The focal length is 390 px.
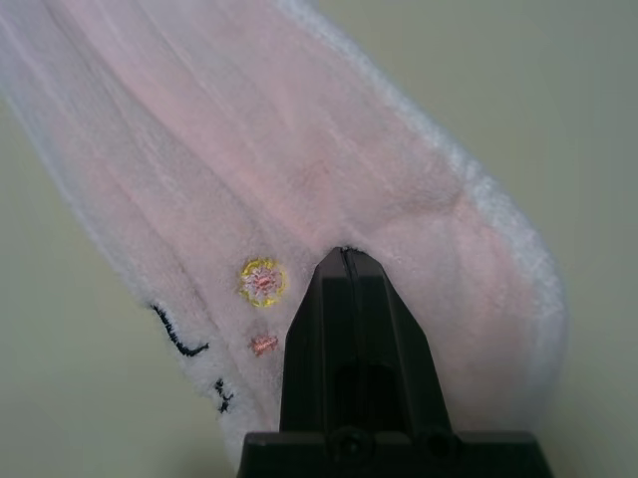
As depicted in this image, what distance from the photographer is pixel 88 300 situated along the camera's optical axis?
0.160 metres

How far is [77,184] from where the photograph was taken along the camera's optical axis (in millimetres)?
139

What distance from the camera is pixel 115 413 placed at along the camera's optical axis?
6.31 inches

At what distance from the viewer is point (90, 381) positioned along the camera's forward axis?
16.1cm

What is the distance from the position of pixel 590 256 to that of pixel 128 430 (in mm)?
198

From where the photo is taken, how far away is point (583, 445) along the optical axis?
15.4cm

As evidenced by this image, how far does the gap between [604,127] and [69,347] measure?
231 millimetres

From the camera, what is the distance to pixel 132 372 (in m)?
0.160

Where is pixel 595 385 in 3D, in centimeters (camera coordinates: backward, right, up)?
(-15.3, 11.1, -5.8)

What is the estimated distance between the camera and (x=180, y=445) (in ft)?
0.525

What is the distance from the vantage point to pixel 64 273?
16.0cm

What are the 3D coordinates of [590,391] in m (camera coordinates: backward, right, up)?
(-0.153, 0.110, -0.061)

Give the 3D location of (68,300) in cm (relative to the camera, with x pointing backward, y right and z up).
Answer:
(-16.0, -10.1, -2.5)

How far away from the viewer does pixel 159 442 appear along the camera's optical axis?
16.0 cm
